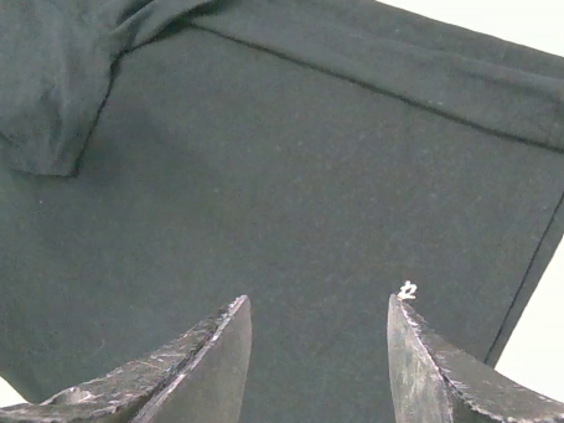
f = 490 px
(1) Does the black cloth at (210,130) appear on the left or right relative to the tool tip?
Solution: left
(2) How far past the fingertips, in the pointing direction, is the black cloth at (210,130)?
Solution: 250 mm
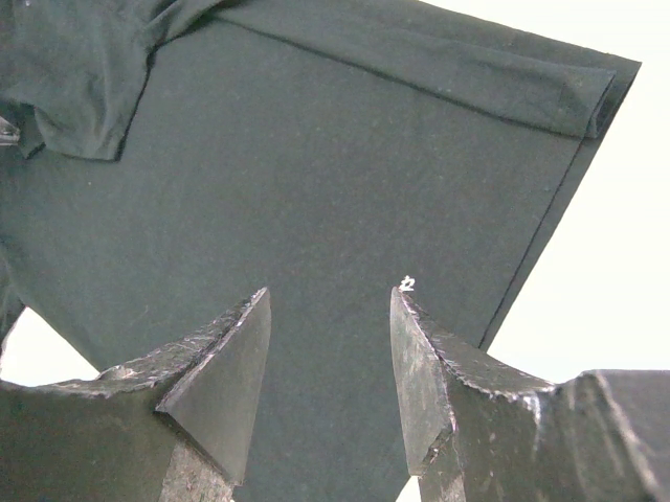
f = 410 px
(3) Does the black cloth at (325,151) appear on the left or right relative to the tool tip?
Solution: left
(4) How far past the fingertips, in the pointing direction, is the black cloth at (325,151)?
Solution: 198 mm
